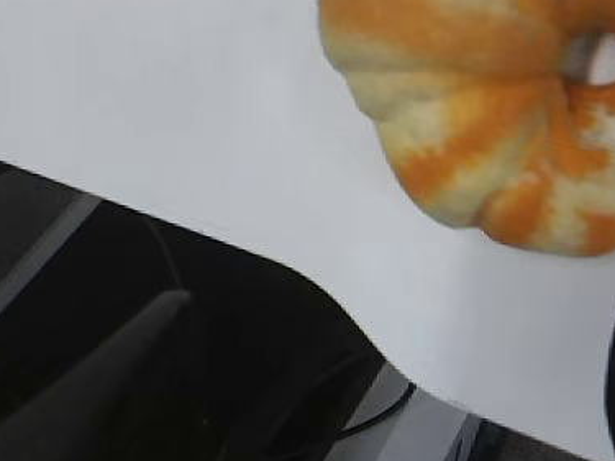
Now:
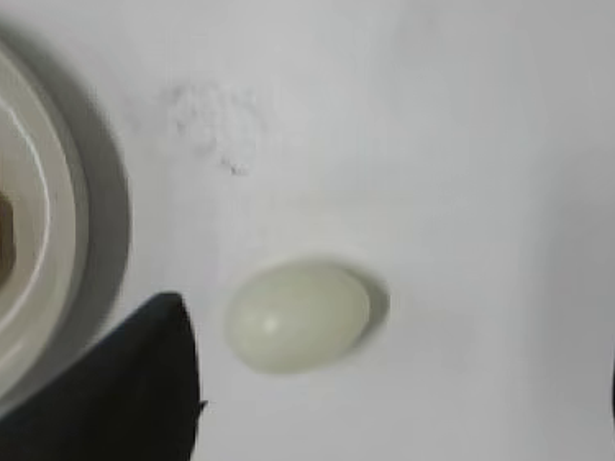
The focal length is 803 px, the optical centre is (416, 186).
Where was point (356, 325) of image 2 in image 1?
out of view
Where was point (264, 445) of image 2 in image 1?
out of view
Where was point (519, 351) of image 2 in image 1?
out of view
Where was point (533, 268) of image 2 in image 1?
out of view
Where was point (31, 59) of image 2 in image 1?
out of view
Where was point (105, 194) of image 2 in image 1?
out of view
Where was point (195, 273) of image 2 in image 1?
out of view
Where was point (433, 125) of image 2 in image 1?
out of view
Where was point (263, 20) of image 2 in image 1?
out of view
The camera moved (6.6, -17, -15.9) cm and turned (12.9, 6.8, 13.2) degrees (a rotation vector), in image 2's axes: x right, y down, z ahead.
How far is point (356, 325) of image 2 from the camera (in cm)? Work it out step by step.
Same point in image 1: out of view, so can't triangulate
Depth ≈ 32.7 cm
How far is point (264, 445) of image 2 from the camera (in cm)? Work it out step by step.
Same point in image 1: out of view, so can't triangulate
Depth ≈ 36.4 cm
